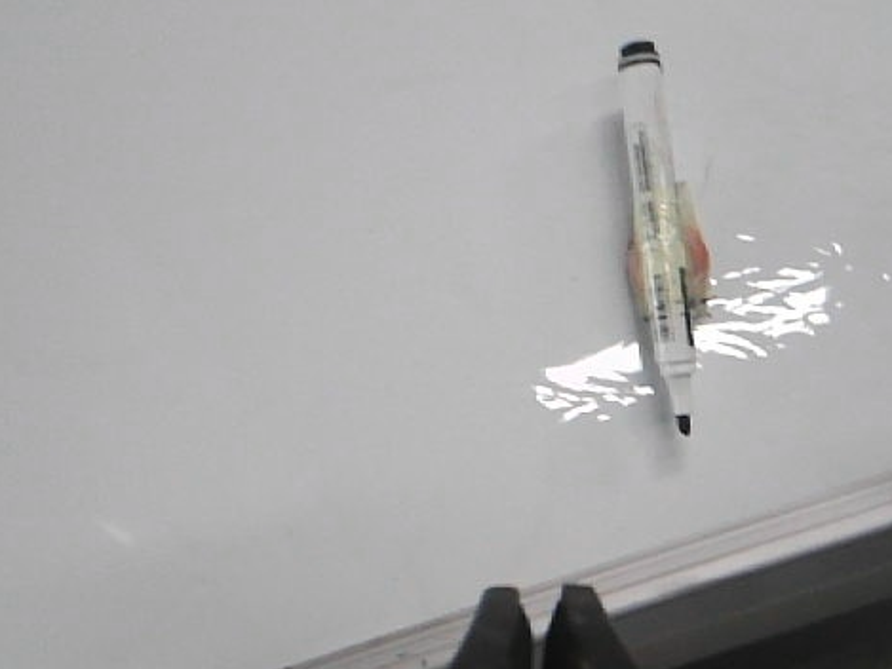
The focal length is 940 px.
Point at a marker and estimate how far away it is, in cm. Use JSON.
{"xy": [660, 246], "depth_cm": 32.8}
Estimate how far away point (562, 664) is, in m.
0.094
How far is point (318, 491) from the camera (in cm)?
34.1
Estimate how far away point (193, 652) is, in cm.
33.6
